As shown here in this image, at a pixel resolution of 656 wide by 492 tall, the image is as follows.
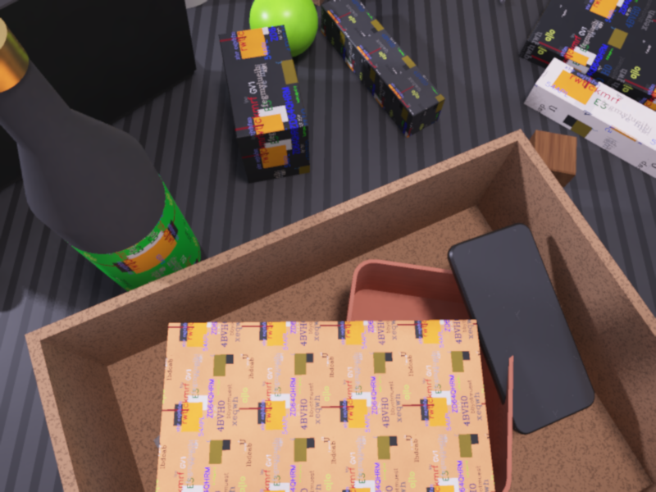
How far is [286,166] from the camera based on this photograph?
1.677 ft

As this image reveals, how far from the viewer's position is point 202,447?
1.112ft

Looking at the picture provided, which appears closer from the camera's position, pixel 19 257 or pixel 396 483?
pixel 396 483

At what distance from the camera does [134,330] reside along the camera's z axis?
0.405 m

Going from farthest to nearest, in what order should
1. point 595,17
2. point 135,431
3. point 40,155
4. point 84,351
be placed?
point 595,17 > point 135,431 > point 84,351 > point 40,155

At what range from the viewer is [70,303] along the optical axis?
477 mm

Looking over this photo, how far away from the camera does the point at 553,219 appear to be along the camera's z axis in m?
0.406

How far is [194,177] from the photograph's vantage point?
0.529 meters

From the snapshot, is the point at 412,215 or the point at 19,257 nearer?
the point at 412,215

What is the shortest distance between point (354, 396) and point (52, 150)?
0.241m

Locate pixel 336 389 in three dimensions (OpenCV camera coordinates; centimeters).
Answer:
(0.6, 10.0, 35.5)

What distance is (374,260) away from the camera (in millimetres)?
412

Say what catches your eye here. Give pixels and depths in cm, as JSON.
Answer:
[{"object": "phone", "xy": [521, 326], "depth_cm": 39.0}, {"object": "block", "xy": [557, 154], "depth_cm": 51.1}, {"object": "box", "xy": [381, 65], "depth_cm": 53.6}]

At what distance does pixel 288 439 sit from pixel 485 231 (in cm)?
28.6

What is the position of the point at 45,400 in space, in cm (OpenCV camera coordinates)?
(-18.3, 10.0, 33.0)

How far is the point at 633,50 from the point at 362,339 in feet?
1.533

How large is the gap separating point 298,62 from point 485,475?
461 mm

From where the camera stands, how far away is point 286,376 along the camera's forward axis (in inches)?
14.01
